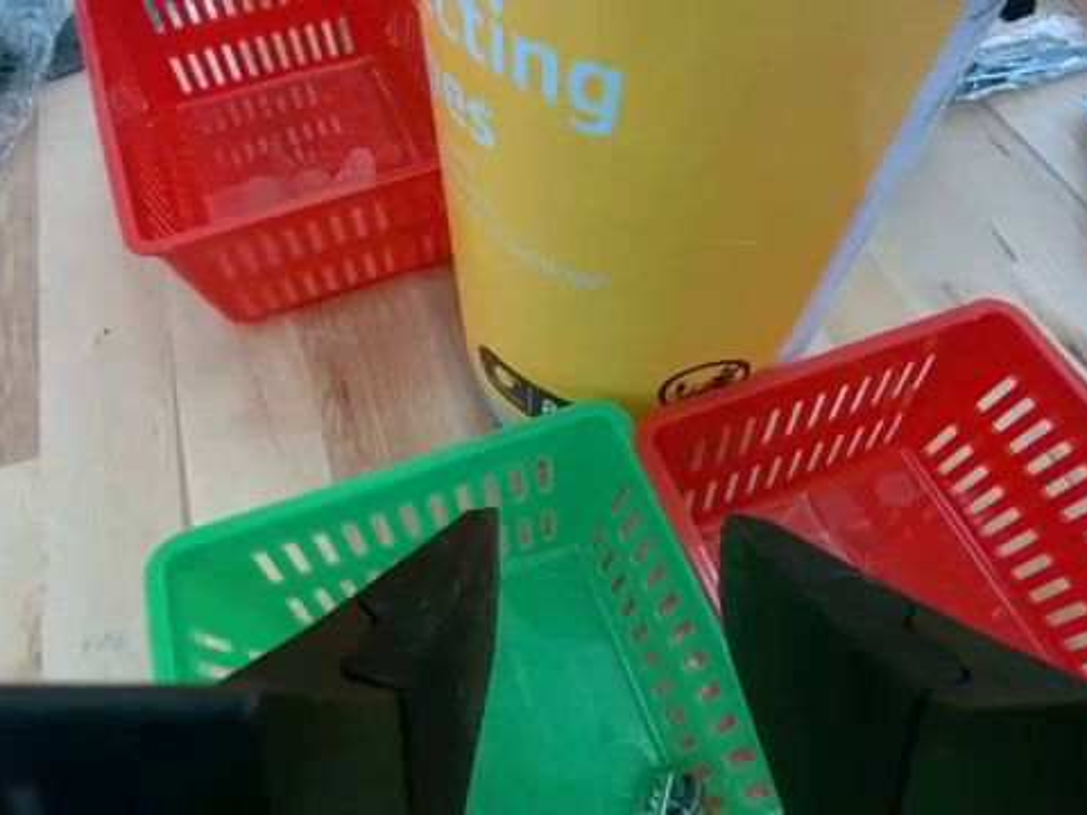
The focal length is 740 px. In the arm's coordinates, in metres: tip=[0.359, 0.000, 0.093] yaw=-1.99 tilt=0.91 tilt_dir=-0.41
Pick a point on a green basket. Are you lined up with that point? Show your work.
Green basket: pixel (617, 705)
Going straight down, the gripper lands at: (580, 680)
Offset right in the picture ≈ 0.010 m
Offset up in the picture ≈ -0.007 m
Picture right, in the arm's axes = (cos(yaw), sin(yaw)) = (cos(-1.99), sin(-1.99)) = (-0.407, -0.913)
Picture up, in the arm's axes = (-sin(yaw), cos(yaw)) = (0.913, -0.407)
Move = offset right × picture right + offset up × picture up = 0.010 × (-0.407, -0.913) + (-0.007) × (0.913, -0.407) = (-0.010, -0.006) m
Goal = tip + move = (0.359, 0.000) + (-0.010, -0.006) = (0.349, -0.006) m
Distance to move = √((-0.010)² + (-0.006)²) = 0.012 m
Lined up (within 0.02 m)? 0.012 < 0.02, so yes
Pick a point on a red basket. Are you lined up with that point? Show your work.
Red basket: pixel (263, 114)
Going straight down, the gripper lands at: (580, 680)
Offset right in the picture ≈ -0.129 m
Offset up in the picture ≈ 0.226 m
Picture right, in the arm's axes = (cos(yaw), sin(yaw)) = (cos(-1.99), sin(-1.99)) = (-0.407, -0.913)
Picture up, in the arm's axes = (-sin(yaw), cos(yaw)) = (0.913, -0.407)
Move = offset right × picture right + offset up × picture up = -0.129 × (-0.407, -0.913) + 0.226 × (0.913, -0.407) = (0.259, 0.026) m
Goal = tip + move = (0.359, 0.000) + (0.259, 0.026) = (0.618, 0.026) m
Distance to move = √(0.259² + 0.026²) = 0.260 m
Lined up (within 0.02 m)? 0.260 ≥ 0.02, so no
